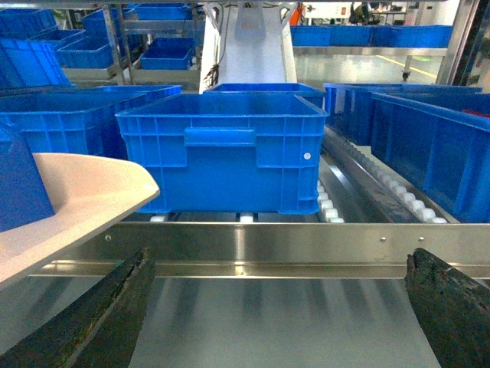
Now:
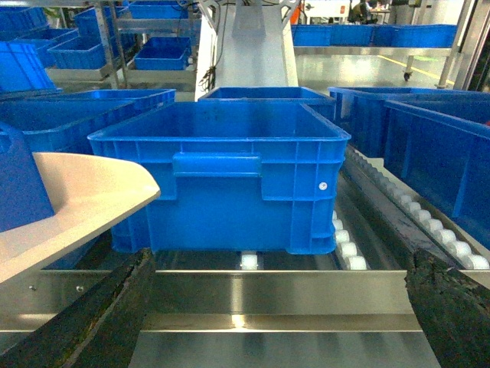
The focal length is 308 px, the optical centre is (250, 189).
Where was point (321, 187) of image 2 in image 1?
[305, 157]
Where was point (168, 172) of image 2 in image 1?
[180, 144]
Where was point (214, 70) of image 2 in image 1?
[217, 68]
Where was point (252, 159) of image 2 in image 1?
[248, 132]
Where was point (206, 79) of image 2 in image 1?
[210, 76]
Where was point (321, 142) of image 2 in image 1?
[304, 118]
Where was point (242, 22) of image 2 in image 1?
[243, 23]
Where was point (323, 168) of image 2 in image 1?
[307, 140]
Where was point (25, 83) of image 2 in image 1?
[44, 79]
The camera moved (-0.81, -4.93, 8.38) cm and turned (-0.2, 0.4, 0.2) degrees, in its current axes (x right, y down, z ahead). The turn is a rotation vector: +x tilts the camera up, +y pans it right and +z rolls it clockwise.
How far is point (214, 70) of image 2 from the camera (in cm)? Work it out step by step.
In image 1: (217, 68)
Lens distortion: small
Corrected for the turn = (217, 68) rotated by (0.2, -0.4, -0.2) degrees = (214, 67)
Shift in y = 67 - 70 = -3 px, too small to triangulate
Depth by eye ≈ 140.6 cm
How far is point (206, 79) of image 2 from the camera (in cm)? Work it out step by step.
In image 1: (210, 76)
Lens distortion: small
Corrected for the turn = (210, 76) rotated by (0.2, -0.4, -0.2) degrees = (207, 75)
Shift in y = 75 - 79 = -4 px, too small to triangulate
Depth by eye ≈ 145.6 cm
